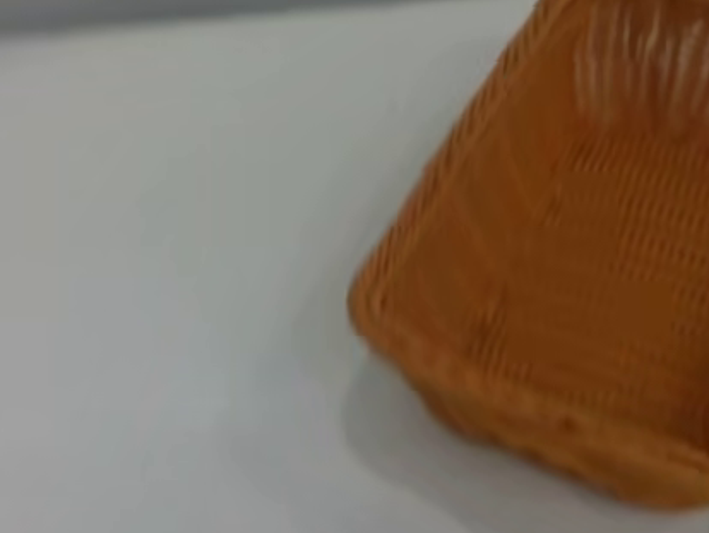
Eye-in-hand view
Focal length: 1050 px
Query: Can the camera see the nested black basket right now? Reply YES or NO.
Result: NO.
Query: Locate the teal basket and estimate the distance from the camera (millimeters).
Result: No teal basket in view, so I can't say.
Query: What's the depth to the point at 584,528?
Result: Approximately 519mm.
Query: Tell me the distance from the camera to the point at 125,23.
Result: Approximately 838mm.
